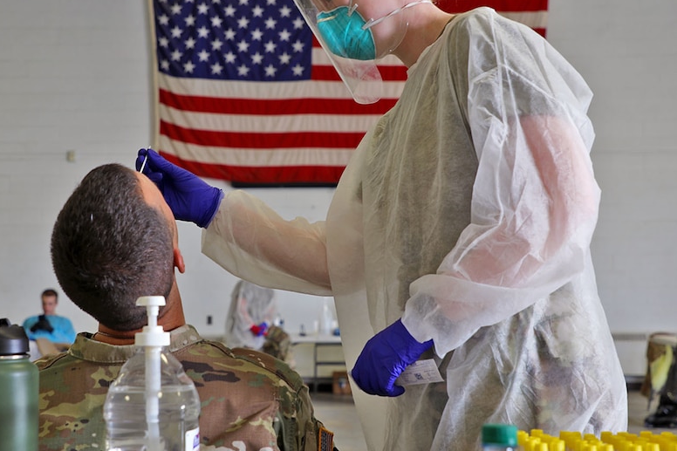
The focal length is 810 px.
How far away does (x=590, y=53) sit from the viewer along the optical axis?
26.6ft

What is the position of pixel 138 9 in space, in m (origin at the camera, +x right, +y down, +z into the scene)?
(-2.01, -2.17, 8.04)

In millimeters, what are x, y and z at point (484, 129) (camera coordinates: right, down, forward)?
(223, -147, 1234)

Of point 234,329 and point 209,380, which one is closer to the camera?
point 209,380

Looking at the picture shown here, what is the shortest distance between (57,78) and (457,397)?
299 inches

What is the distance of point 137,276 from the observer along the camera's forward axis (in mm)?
1205

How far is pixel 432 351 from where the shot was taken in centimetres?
127

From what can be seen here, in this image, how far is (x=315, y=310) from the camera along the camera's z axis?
8.09 meters

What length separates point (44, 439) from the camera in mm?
1193

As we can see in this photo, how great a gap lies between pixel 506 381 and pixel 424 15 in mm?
716

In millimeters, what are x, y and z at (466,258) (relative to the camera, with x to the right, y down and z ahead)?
(185, 48, 1174)

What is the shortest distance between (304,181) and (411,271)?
661cm

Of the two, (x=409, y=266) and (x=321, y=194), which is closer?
(x=409, y=266)

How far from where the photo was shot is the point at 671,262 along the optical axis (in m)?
8.08

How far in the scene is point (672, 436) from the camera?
0.89 meters

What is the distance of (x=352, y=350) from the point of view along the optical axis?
1609 millimetres

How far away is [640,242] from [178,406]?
25.8ft

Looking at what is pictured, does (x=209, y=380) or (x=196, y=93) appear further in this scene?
(x=196, y=93)

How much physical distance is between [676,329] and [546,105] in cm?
752

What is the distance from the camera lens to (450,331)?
115 cm

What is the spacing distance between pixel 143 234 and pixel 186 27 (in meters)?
7.03
